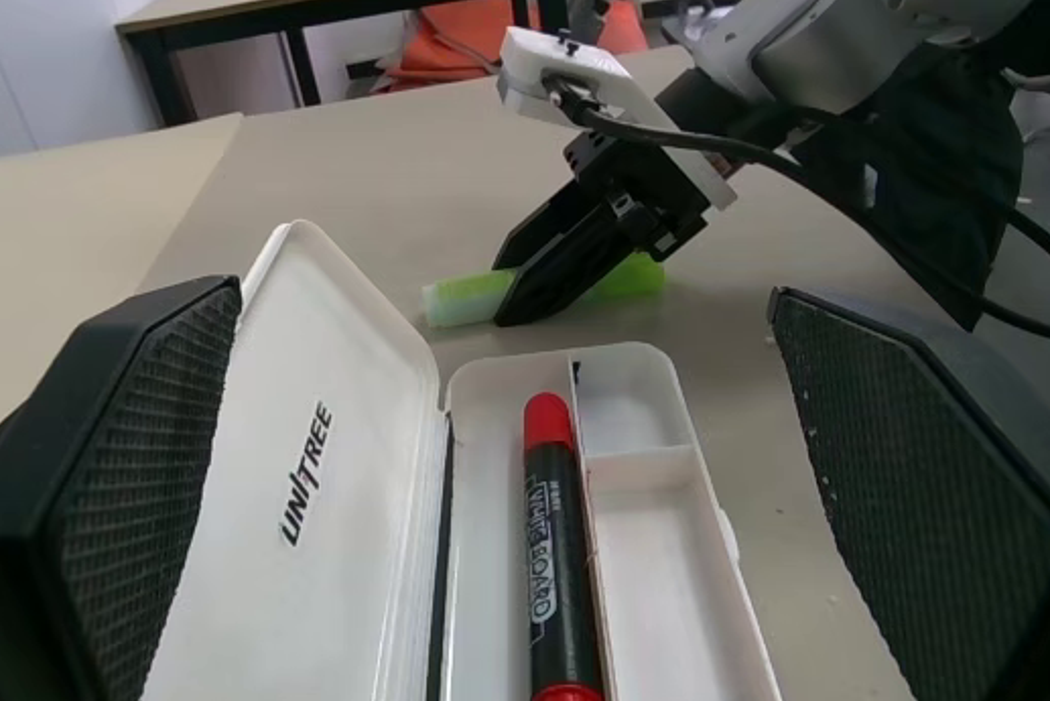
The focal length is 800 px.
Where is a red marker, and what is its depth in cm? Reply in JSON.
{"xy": [565, 679], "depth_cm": 20.0}
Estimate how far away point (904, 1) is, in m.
0.28
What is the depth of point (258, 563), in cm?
18.5
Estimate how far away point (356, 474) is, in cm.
23.5
